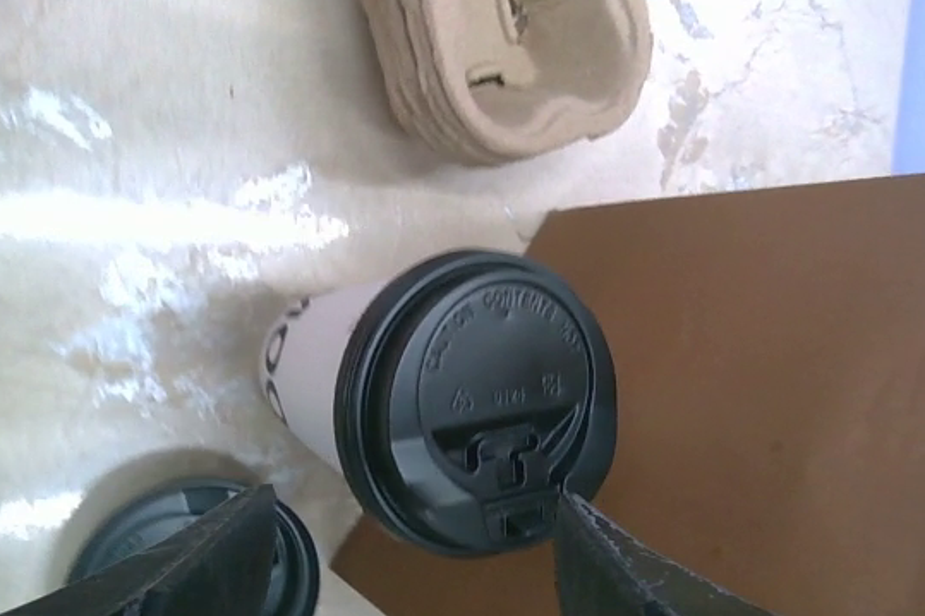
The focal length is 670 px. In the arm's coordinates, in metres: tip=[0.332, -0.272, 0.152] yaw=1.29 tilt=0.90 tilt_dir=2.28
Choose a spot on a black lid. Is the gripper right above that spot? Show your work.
Black lid: at (477, 388)
Spot straight below the gripper: (349, 477)
Error right in the picture ≈ 0.032 m
Error up in the picture ≈ 0.023 m
Picture right, in the arm's axes = (cos(yaw), sin(yaw)) = (cos(1.29), sin(1.29)) = (0.277, 0.961)
Picture up, in the arm's axes = (-sin(yaw), cos(yaw)) = (-0.961, 0.277)
Move = error right · picture right + error up · picture up = 0.032 · (0.277, 0.961) + 0.023 · (-0.961, 0.277) = (-0.013, 0.037) m
Goal = tip + move = (0.332, -0.272) + (-0.013, 0.037) = (0.319, -0.235) m
Distance to move = √((-0.013)² + 0.037²) = 0.039 m
Lined up (within 0.02 m)? 0.039 ≥ 0.02, so no
